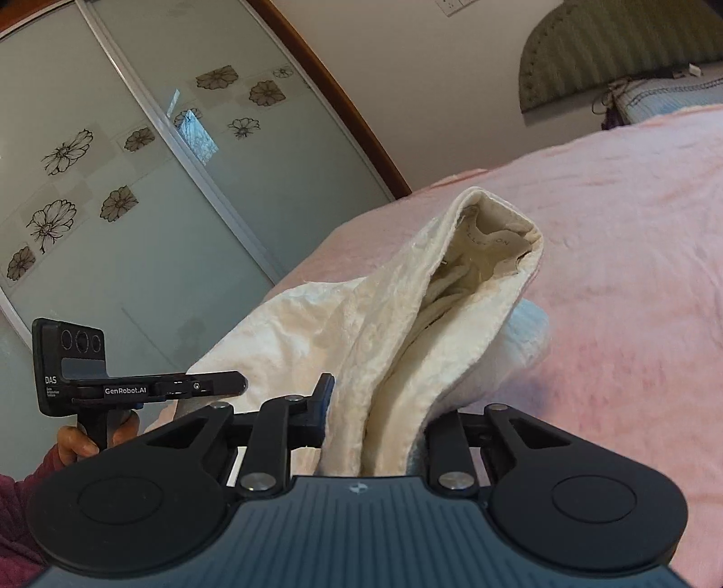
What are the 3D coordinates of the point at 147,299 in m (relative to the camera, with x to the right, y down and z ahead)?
(-0.661, -0.019, 0.904)

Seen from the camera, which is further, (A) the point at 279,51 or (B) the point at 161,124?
(A) the point at 279,51

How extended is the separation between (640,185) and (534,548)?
0.420 metres

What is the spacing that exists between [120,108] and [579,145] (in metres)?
1.357

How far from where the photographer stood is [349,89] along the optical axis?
1.451m

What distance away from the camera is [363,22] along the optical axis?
3.708ft

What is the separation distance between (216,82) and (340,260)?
1104mm

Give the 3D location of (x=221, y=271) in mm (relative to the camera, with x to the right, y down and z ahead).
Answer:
(-469, -113, 1074)

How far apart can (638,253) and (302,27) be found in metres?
1.795

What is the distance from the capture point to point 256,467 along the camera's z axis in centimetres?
6.2

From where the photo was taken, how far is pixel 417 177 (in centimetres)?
160.4

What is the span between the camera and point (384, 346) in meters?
0.093

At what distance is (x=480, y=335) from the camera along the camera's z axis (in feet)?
0.297

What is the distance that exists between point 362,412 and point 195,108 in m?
1.394

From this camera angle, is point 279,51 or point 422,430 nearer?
point 422,430

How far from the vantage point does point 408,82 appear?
1.266 metres

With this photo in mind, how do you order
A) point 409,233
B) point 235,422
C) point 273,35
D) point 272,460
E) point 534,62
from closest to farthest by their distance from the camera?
point 272,460 → point 235,422 → point 409,233 → point 534,62 → point 273,35

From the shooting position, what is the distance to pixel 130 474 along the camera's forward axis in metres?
0.050

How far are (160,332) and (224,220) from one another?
1.451ft

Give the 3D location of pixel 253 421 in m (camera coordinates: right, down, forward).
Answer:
(-0.030, 0.032, 0.087)

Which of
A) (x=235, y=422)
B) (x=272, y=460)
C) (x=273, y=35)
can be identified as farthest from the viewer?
(x=273, y=35)

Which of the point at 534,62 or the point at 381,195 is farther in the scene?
the point at 381,195

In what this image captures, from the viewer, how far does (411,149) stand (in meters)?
1.512
